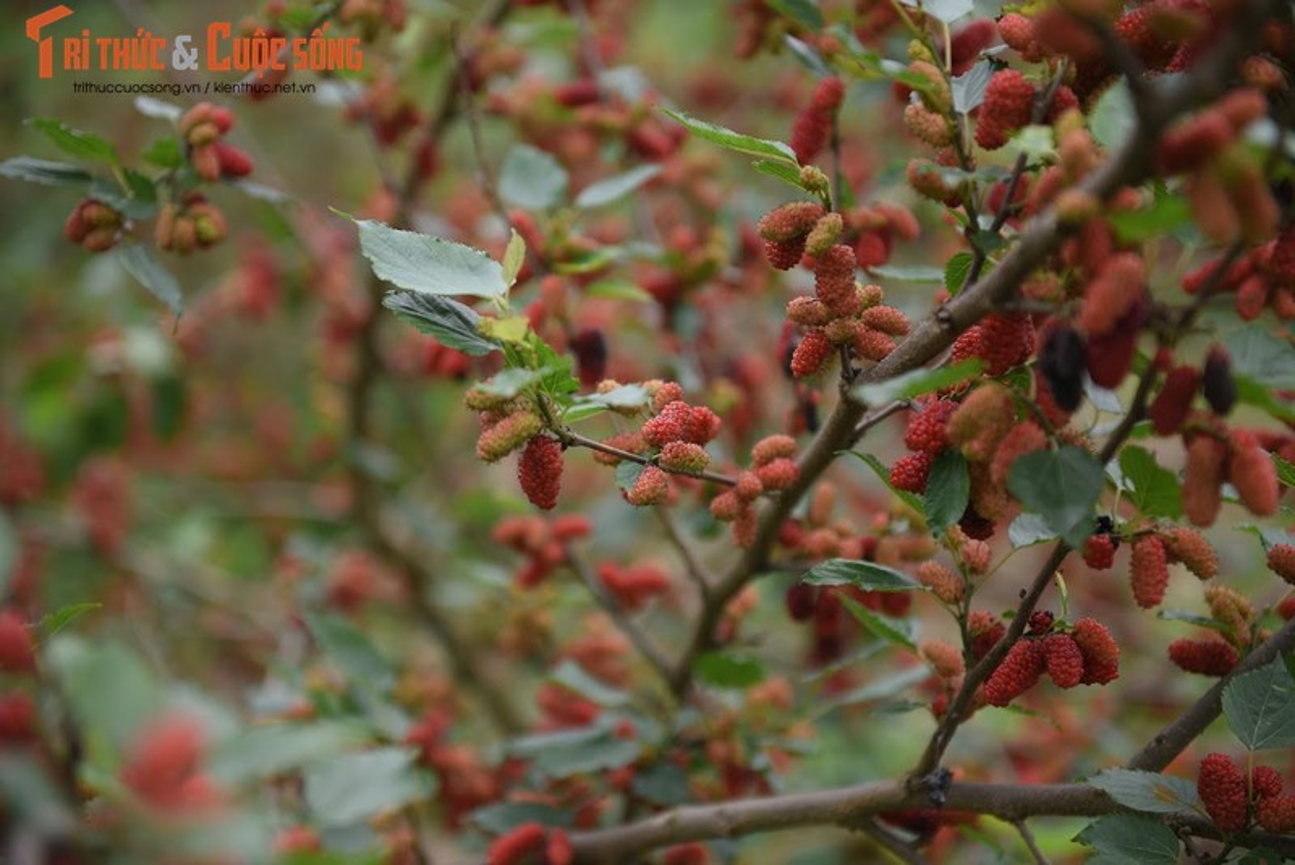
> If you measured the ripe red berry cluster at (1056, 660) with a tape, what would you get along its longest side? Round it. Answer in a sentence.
I make the ripe red berry cluster at (1056, 660) about 4 centimetres.
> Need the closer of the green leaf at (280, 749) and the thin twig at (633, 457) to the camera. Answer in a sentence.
The green leaf is nearer the lens.
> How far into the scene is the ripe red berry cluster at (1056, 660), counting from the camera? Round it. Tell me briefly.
About 53 centimetres.
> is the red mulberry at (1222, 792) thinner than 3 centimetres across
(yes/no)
yes
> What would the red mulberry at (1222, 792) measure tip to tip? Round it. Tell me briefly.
Approximately 3 centimetres.
